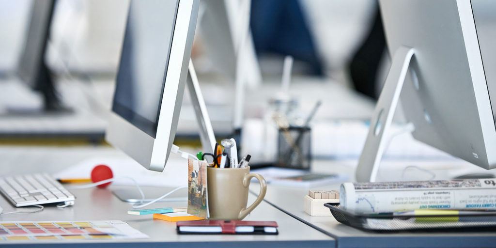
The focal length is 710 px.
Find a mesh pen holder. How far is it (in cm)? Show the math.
Pixel: (294, 147)
Opposite edges: (293, 168), (295, 126)
Size in pixels = √((295 − 293)² + (168 − 126)²) = 42 px
Actual size ≈ 11.6 cm
Depth = focal length × actual size ÷ size in pixels = 710 × 11.6 ÷ 42 = 196.1 cm
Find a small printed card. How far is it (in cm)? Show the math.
Pixel: (197, 188)
Opposite edges: (195, 160), (199, 217)
Size in pixels = √((199 − 195)² + (217 − 160)²) = 57 px
Actual size ≈ 9.9 cm
Depth = focal length × actual size ÷ size in pixels = 710 × 9.9 ÷ 57 = 123.3 cm
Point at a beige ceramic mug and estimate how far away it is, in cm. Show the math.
Pixel: (231, 192)
Opposite edges: (208, 207), (261, 176)
Size in pixels = √((261 − 208)² + (207 − 176)²) = 61 px
Actual size ≈ 10.5 cm
Depth = focal length × actual size ÷ size in pixels = 710 × 10.5 ÷ 61 = 122.2 cm
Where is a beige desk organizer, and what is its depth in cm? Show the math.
Pixel: (319, 201)
Opposite edges: (304, 209), (338, 193)
Size in pixels = √((338 − 304)² + (209 − 193)²) = 38 px
Actual size ≈ 7.0 cm
Depth = focal length × actual size ÷ size in pixels = 710 × 7.0 ÷ 38 = 130.8 cm
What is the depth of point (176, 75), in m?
1.250
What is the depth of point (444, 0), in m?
1.278
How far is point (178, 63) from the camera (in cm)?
124.7
